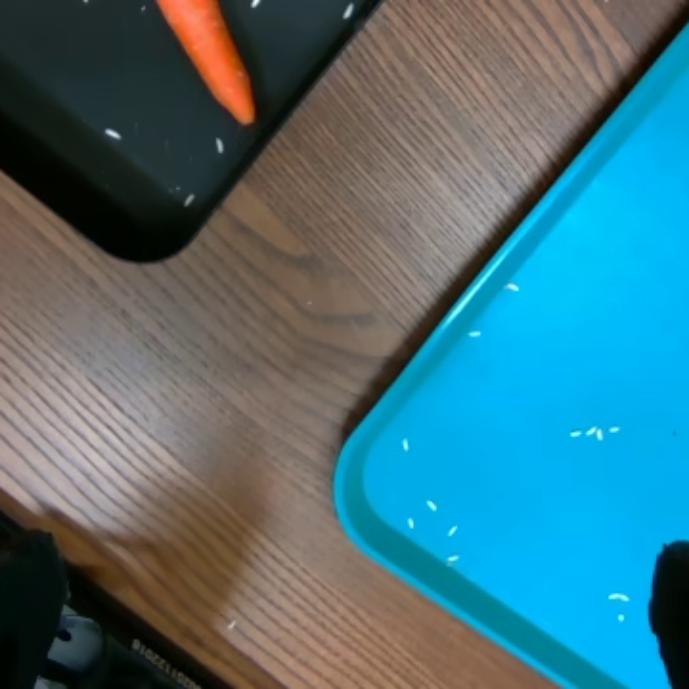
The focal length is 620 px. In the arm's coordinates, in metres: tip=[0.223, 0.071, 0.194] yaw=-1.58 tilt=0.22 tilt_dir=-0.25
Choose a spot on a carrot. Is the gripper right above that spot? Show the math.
Carrot: pixel (224, 67)
Where the gripper would land: (334, 313)
Error right in the image ≈ -0.044 m
Error up in the image ≈ 0.103 m
Image right, in the arm's axes = (cos(yaw), sin(yaw)) = (cos(-1.58), sin(-1.58)) = (-0.009, -1.000)
Image up, in the arm's axes = (-sin(yaw), cos(yaw)) = (1.000, -0.009)
Move = error right * image right + error up * image up = -0.044 * (-0.009, -1.000) + 0.103 * (1.000, -0.009) = (0.103, 0.043) m
Goal = tip + move = (0.223, 0.071) + (0.103, 0.043) = (0.326, 0.114) m
Distance to move = sqrt(0.103^2 + 0.043^2) = 0.112 m
Lined up (within 0.02 m)? 0.112 >= 0.02, so no
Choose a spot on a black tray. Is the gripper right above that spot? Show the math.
Black tray: pixel (37, 73)
Where the gripper would land: (334, 313)
Error right in the image ≈ -0.125 m
Error up in the image ≈ 0.103 m
Image right, in the arm's axes = (cos(yaw), sin(yaw)) = (cos(-1.58), sin(-1.58)) = (-0.009, -1.000)
Image up, in the arm's axes = (-sin(yaw), cos(yaw)) = (1.000, -0.009)
Move = error right * image right + error up * image up = -0.125 * (-0.009, -1.000) + 0.103 * (1.000, -0.009) = (0.104, 0.124) m
Goal = tip + move = (0.223, 0.071) + (0.104, 0.124) = (0.327, 0.195) m
Distance to move = sqrt(0.104^2 + 0.124^2) = 0.162 m
Lined up (within 0.02 m)? 0.162 >= 0.02, so no
